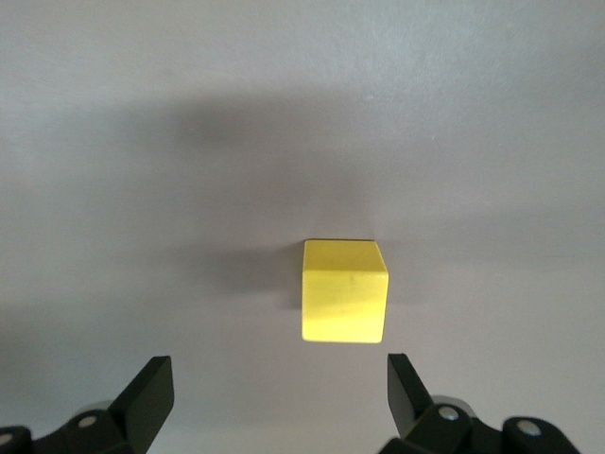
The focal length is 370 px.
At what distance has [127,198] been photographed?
0.242 m

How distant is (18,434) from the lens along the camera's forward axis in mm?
98

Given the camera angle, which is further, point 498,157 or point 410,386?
point 498,157

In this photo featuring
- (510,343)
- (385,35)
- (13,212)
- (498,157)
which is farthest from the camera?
(510,343)

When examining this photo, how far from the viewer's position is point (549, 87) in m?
0.209

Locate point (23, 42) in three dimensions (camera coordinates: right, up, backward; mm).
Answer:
(-163, 108, -210)

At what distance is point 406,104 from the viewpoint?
0.215 meters

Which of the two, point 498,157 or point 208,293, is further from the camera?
point 208,293

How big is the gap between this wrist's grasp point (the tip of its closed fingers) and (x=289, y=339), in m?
0.117

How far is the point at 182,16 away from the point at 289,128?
85 mm

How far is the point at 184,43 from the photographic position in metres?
0.208

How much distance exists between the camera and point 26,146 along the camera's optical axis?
232mm

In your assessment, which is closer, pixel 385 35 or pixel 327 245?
pixel 385 35

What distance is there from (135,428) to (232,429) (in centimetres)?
22.6

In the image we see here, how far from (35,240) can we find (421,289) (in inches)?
10.83

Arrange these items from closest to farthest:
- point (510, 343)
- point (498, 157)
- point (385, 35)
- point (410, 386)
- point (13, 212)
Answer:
point (410, 386) → point (385, 35) → point (498, 157) → point (13, 212) → point (510, 343)

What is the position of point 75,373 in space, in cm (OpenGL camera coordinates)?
(-18.9, -11.9, -29.8)

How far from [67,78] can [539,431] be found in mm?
276

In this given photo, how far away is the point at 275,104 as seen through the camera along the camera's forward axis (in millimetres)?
218

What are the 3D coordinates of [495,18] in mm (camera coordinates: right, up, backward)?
(104, 115, -198)

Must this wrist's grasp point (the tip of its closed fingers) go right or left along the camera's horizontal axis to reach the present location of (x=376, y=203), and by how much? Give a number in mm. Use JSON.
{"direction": "right", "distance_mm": 58}

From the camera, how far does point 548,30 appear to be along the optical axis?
0.199m

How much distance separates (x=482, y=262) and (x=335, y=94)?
5.92 inches

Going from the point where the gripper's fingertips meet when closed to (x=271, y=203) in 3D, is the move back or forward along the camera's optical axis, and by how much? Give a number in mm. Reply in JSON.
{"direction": "forward", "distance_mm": 77}

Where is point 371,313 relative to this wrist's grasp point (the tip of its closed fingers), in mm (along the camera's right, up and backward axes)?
(49, 11, -48)

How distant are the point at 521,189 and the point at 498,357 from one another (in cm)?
13.2

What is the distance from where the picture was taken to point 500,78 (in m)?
0.208
